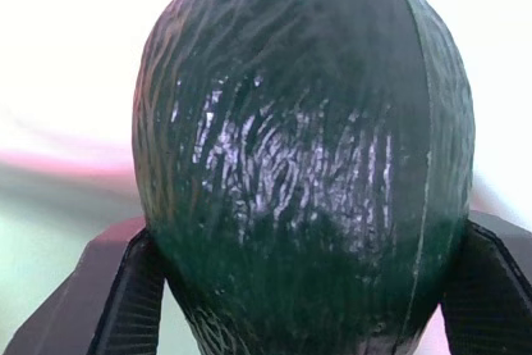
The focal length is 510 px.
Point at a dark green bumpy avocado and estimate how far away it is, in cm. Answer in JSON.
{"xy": [306, 124], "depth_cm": 6.4}
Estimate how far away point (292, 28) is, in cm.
6.7
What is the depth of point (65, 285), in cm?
7.0
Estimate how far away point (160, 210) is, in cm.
7.7
